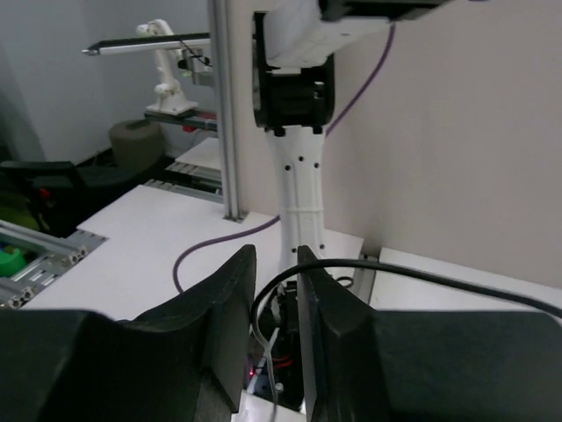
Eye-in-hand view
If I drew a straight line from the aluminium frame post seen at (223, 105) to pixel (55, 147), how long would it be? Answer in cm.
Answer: Somewhere around 221.1 cm.
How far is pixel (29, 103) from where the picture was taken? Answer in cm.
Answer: Maybe 210.4 cm.
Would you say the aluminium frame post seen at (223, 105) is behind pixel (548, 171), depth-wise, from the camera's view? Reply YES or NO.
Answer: YES
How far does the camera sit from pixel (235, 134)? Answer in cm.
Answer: 70.7 cm.
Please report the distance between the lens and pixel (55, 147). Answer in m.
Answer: I'd estimate 2.317 m.
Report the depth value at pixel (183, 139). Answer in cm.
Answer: 245.6 cm or so.
